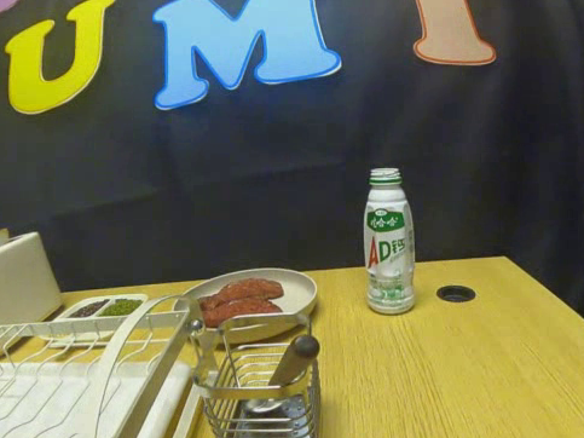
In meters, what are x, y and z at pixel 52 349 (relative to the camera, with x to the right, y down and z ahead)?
(-0.335, 0.182, 0.446)

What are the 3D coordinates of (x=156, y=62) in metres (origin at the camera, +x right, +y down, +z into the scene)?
(-0.248, -0.346, 0.656)

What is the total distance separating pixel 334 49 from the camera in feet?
2.013

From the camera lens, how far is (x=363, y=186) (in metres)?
0.651

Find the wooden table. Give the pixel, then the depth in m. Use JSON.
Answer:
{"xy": [525, 421], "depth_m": 0.215}

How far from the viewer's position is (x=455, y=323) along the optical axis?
392 mm

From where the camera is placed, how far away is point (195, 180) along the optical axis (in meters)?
0.679

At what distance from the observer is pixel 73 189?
70.2cm

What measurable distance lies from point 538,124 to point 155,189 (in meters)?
0.699

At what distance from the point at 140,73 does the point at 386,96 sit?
438 mm

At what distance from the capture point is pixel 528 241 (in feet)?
2.104

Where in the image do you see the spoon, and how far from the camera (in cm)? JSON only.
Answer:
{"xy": [293, 361], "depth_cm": 19.9}

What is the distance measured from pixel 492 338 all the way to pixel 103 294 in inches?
25.54

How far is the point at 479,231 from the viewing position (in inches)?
25.38

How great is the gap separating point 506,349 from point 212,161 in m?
0.551

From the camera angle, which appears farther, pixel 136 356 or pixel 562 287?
pixel 562 287

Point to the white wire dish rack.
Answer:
[17,409]

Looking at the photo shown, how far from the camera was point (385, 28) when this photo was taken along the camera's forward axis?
59.8 cm

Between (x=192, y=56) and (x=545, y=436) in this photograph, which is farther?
(x=192, y=56)

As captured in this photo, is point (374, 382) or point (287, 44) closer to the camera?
point (374, 382)

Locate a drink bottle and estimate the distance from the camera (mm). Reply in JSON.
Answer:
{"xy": [388, 242], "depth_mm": 430}
